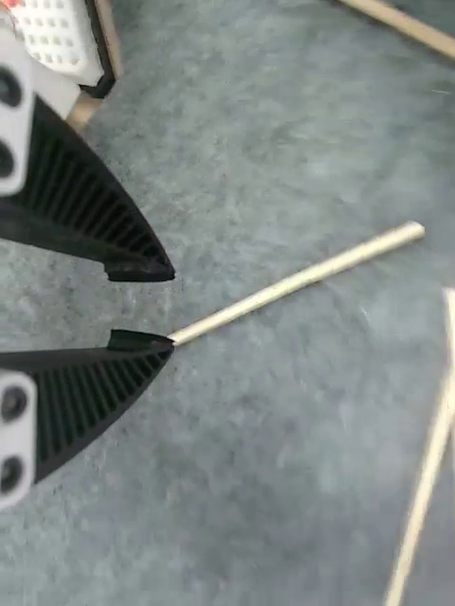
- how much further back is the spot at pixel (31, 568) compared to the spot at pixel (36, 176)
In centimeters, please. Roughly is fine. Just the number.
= 21
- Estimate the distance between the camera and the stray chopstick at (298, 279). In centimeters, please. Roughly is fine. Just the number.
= 22
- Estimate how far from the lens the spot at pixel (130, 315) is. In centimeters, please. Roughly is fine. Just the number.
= 25
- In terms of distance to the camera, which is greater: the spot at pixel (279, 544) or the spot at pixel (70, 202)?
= spot at pixel (279, 544)
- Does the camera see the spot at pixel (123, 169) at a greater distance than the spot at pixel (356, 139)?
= Yes
